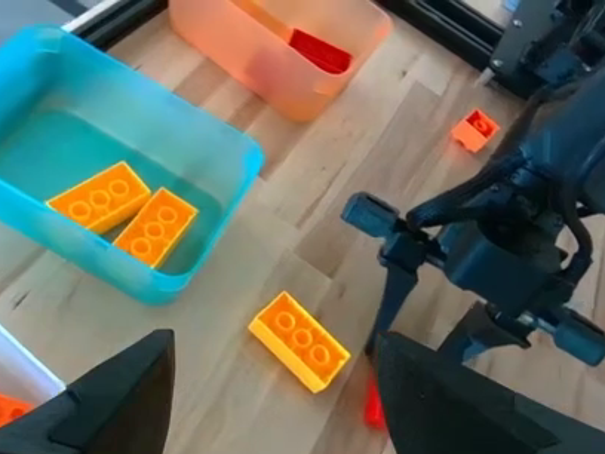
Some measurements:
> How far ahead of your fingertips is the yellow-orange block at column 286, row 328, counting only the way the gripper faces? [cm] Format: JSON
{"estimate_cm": 20.3}
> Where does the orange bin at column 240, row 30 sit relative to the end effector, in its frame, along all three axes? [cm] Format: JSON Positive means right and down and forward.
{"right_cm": -1.0, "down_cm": -10.9, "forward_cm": 35.5}
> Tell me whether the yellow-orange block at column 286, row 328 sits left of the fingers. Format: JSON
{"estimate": false}
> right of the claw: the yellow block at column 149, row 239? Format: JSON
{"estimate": false}
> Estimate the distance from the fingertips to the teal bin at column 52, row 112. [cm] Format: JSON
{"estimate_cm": 34.2}
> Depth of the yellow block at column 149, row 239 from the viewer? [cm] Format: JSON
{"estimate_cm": 32.9}
